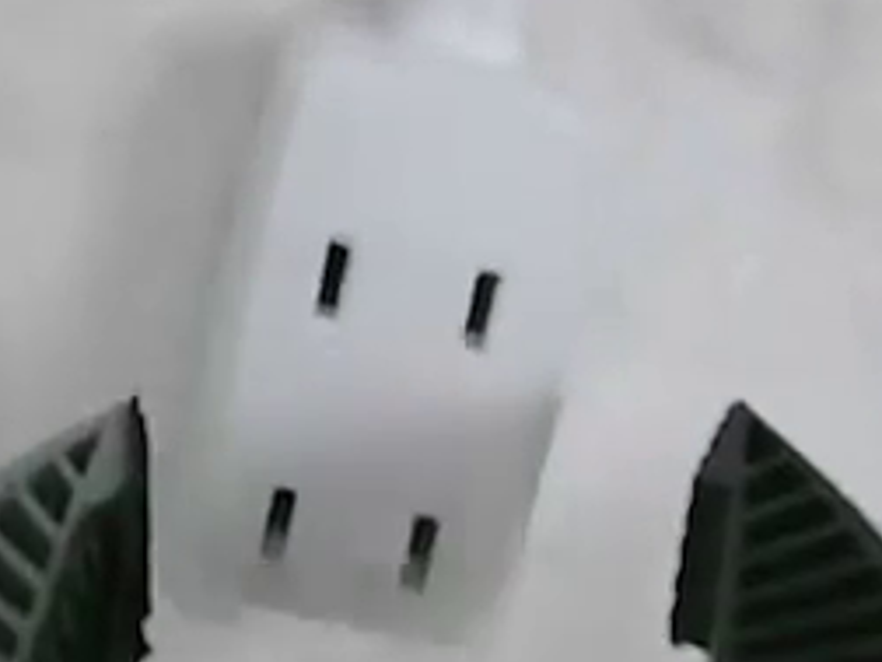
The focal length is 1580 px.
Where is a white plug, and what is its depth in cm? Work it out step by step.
Position in the image: (407, 285)
Edge pixels: (233, 247), (576, 345)
Apparent size = √((576 - 233)² + (345 - 247)²) = 357 px
Actual size ≈ 3.1 cm
Depth = focal length · actual size / apparent size = 1580 · 3.1 / 357 = 13.7 cm
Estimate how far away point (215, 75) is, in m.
0.14
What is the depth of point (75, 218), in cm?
14.8
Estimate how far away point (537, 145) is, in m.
0.13
